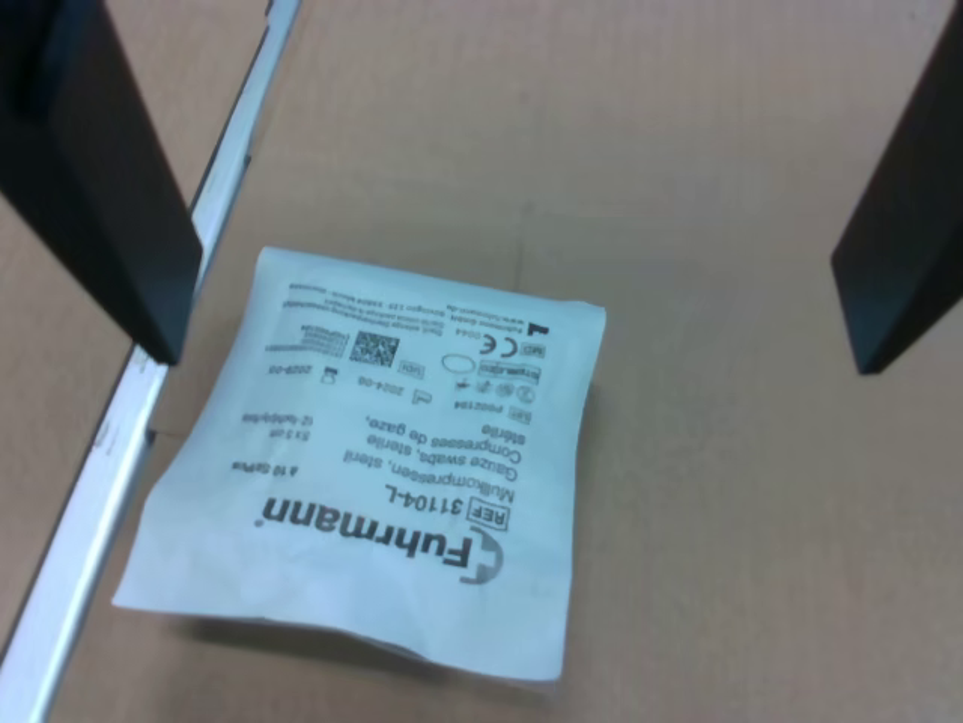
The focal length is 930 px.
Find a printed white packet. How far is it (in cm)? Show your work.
Position in the image: (369, 482)
Edges: (194, 428), (573, 496)
Apparent size = sqrt((573 - 194)**2 + (496 - 428)**2) = 385 px
Physical size ~ 7.0 cm
Depth = focal length * physical size / apparent size = 930 * 7.0 / 385 = 16.9 cm
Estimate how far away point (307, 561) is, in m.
0.151
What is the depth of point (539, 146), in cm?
25.5
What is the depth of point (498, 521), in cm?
16.0
